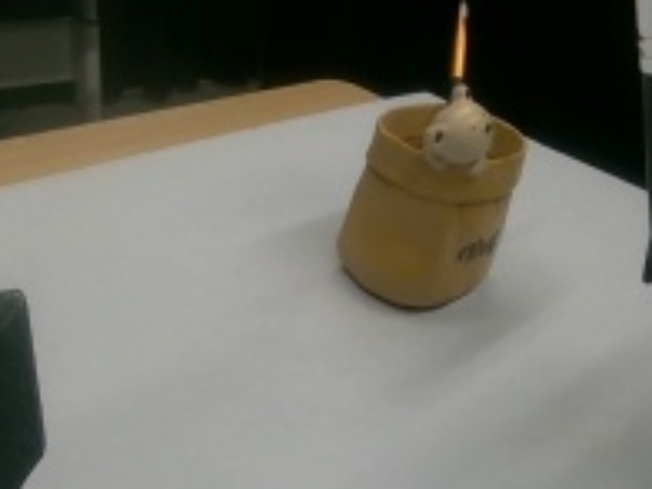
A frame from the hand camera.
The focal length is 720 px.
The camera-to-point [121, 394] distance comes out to 27.5 centimetres.
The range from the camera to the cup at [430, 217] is 32.4 centimetres.
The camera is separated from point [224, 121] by 57.2 centimetres.
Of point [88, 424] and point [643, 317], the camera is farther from point [643, 317].
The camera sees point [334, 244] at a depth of 39.4 centimetres.
